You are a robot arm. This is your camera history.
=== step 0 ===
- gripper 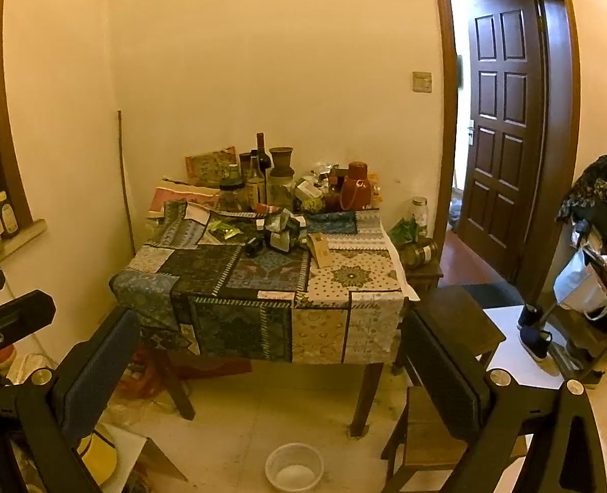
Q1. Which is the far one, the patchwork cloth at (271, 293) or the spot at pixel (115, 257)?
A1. Comparing how far the patchwork cloth at (271, 293) and the spot at pixel (115, 257) are from the camera, the farther is the spot at pixel (115, 257).

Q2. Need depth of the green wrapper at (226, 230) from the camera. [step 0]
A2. The distance from the camera to the green wrapper at (226, 230) is 37.2 inches.

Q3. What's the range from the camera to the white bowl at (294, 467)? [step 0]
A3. Looking through the camera, the white bowl at (294, 467) is about 34.5 inches away.

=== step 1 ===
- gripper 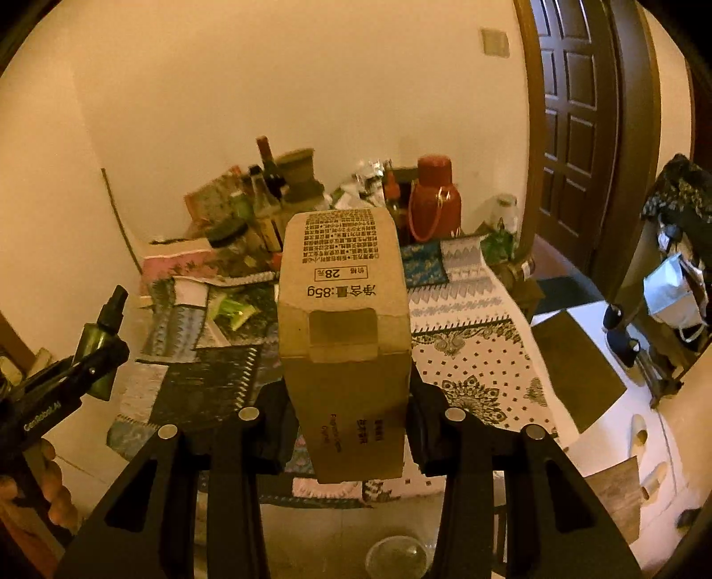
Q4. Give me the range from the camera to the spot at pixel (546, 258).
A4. The estimated depth of the spot at pixel (546, 258) from the camera is 55.0 inches.

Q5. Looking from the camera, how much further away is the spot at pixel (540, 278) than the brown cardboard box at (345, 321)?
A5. Compared with the brown cardboard box at (345, 321), the spot at pixel (540, 278) is farther from the lens by 48.1 inches.

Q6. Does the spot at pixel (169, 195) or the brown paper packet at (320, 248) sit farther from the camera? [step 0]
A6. Given the spot at pixel (169, 195) and the brown paper packet at (320, 248), the farther one from the lens is the spot at pixel (169, 195).

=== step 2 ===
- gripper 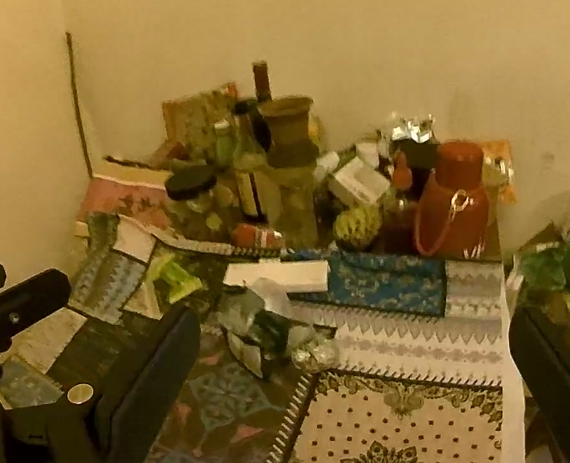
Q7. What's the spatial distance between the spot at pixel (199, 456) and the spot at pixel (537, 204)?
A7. The straight-line distance between the spot at pixel (199, 456) and the spot at pixel (537, 204) is 31.6 inches.

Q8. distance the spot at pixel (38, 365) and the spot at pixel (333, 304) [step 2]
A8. The spot at pixel (38, 365) and the spot at pixel (333, 304) sit about 19.2 inches from each other.

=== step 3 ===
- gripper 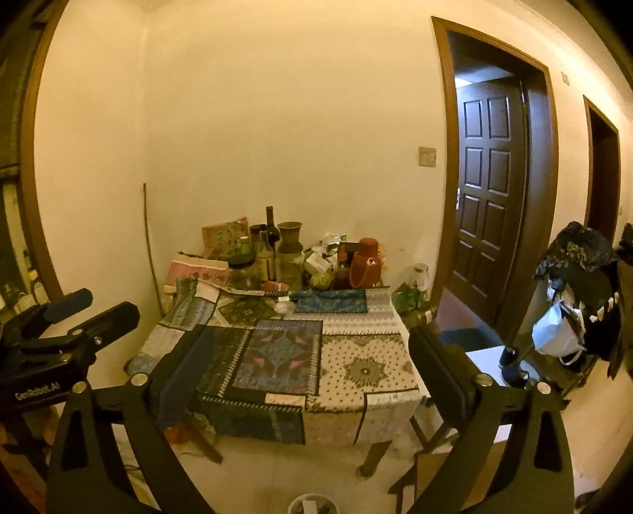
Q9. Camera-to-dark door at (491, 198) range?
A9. The dark door at (491, 198) is at a depth of 53.6 inches.

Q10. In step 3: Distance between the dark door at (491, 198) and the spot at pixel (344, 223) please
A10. In the real scene, the dark door at (491, 198) and the spot at pixel (344, 223) are separated by 49.5 inches, point to point.

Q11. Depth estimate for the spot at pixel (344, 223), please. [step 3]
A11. Relative to the camera, the spot at pixel (344, 223) sits at a depth of 40.1 inches.

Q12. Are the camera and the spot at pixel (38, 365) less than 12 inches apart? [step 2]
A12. No.

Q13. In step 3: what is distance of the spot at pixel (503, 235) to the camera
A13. From the look of it, the spot at pixel (503, 235) is 51.5 inches from the camera.

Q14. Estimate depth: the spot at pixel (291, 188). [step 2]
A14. Looking through the camera, the spot at pixel (291, 188) is about 23.8 inches away.

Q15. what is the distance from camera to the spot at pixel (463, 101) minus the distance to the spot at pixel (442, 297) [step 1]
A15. Along the viewing axis, the spot at pixel (463, 101) lies beyond the spot at pixel (442, 297) by 4.7 inches.

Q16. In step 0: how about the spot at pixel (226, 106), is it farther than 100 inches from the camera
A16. No.

